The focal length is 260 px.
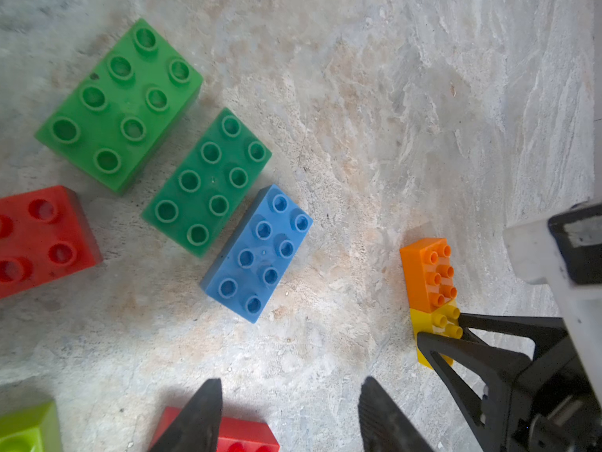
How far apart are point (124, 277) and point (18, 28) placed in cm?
10.2

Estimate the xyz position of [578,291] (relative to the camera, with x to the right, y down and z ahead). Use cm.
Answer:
(11.7, 2.6, 11.4)

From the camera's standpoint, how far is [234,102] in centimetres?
14.6

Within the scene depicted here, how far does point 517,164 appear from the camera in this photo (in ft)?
0.963

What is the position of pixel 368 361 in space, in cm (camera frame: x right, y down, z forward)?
(4.8, 9.2, 18.8)

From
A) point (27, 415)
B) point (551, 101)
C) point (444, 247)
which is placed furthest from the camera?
point (551, 101)

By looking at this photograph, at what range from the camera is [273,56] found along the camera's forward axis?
0.517 feet

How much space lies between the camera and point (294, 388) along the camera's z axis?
159mm

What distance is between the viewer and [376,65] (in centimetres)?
19.7

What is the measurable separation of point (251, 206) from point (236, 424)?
11.2 cm

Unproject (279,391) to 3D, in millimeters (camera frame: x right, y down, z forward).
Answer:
(-13, 93, 154)

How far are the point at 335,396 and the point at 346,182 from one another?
0.441 ft

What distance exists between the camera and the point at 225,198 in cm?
12.0

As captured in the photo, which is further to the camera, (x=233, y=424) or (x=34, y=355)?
(x=233, y=424)

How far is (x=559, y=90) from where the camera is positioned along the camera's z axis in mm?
344

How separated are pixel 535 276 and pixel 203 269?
0.166 m

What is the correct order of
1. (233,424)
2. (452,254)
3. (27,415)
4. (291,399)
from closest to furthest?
1. (27,415)
2. (233,424)
3. (291,399)
4. (452,254)

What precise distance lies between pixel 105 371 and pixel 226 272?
0.221 feet

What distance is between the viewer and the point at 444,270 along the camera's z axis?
8.18 inches

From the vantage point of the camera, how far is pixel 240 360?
143 mm

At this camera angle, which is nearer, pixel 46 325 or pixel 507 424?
pixel 46 325

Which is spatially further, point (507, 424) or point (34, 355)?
point (507, 424)

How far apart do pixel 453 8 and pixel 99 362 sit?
348mm
